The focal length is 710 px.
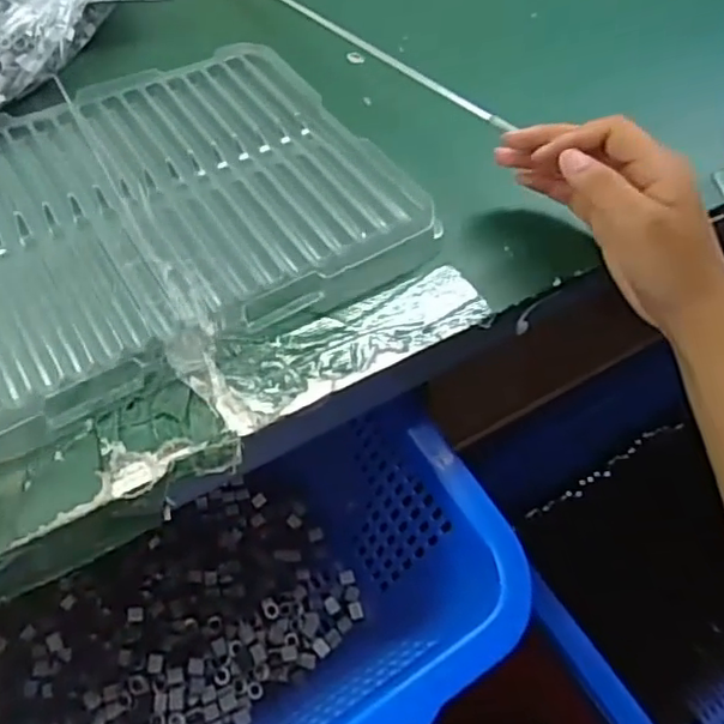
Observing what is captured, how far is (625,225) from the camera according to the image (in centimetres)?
35.5

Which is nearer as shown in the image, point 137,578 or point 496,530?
point 496,530

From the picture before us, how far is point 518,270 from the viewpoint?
403mm

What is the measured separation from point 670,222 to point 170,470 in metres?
0.250

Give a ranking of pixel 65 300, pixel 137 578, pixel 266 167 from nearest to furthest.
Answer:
1. pixel 65 300
2. pixel 266 167
3. pixel 137 578

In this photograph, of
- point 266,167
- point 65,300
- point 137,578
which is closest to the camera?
point 65,300

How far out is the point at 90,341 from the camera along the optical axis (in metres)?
0.320

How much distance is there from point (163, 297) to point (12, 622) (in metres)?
0.227

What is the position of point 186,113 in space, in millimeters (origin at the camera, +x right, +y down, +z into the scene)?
(-107, -151, 405)

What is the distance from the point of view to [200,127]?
400mm

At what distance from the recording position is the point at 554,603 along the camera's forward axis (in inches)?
21.63

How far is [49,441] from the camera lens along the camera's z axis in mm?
298

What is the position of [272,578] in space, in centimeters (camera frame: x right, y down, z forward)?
(-6.0, 13.0, 47.6)

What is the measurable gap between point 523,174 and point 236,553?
29.3 cm

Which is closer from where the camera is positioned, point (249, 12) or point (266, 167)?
point (266, 167)

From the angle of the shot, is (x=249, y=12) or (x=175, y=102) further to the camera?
(x=249, y=12)

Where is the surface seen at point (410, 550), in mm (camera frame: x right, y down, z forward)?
(23, 104, 453)

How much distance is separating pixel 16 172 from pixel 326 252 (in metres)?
0.178

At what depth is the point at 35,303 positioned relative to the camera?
0.327 m

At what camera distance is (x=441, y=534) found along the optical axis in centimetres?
42.6

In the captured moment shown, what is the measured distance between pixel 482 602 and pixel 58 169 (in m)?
0.316

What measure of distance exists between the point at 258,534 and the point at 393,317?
0.661ft

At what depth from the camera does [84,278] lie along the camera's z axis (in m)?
0.339
